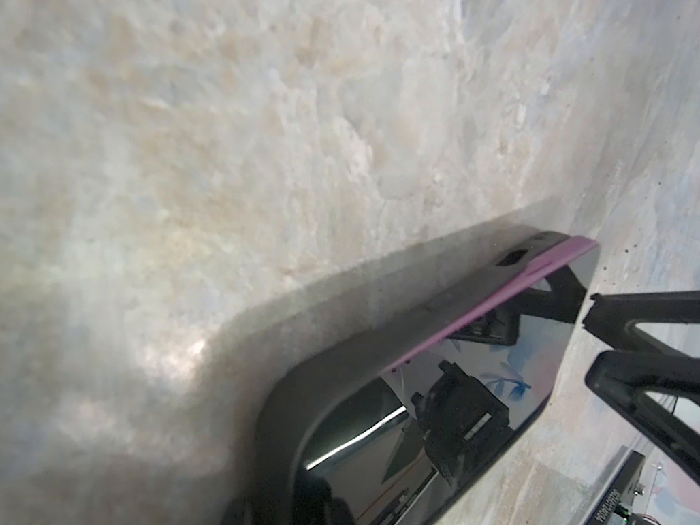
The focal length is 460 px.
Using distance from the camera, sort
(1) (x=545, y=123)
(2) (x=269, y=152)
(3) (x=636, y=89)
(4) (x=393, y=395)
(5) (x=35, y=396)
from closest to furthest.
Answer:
(5) (x=35, y=396), (2) (x=269, y=152), (4) (x=393, y=395), (1) (x=545, y=123), (3) (x=636, y=89)

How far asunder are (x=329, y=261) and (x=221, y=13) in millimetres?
49

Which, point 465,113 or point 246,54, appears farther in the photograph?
point 465,113

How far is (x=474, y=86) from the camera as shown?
0.124 m

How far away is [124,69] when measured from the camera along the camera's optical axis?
0.058 m

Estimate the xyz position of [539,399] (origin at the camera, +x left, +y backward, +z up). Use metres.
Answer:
(-0.072, -0.192, -0.050)

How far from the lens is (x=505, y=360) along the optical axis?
15.1cm

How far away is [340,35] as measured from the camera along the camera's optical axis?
0.085 meters

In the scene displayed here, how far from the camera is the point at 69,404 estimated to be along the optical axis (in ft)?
0.204

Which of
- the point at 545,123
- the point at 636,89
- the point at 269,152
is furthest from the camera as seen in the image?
the point at 636,89

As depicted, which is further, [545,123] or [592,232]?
[592,232]

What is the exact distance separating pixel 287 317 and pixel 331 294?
1.2cm

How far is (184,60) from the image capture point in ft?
0.210

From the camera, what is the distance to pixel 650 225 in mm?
312

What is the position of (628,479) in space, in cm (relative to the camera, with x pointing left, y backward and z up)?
(-25.3, -46.5, -18.8)

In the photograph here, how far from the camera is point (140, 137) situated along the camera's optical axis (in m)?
0.061

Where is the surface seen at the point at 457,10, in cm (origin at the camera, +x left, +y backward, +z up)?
(-2.4, -11.1, 5.5)

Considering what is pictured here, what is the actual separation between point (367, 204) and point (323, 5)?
1.52 inches

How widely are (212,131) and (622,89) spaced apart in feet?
0.662

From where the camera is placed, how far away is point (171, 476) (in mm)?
79

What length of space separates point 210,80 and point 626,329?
0.597ft

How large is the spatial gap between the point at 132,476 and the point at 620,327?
181 millimetres
